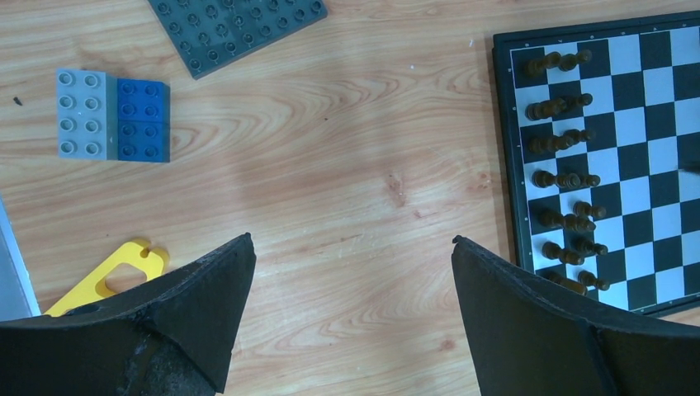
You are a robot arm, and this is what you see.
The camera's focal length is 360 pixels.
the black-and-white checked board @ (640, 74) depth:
35.5 cm
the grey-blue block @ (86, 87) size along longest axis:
6.2 cm
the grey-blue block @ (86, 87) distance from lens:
25.4 cm
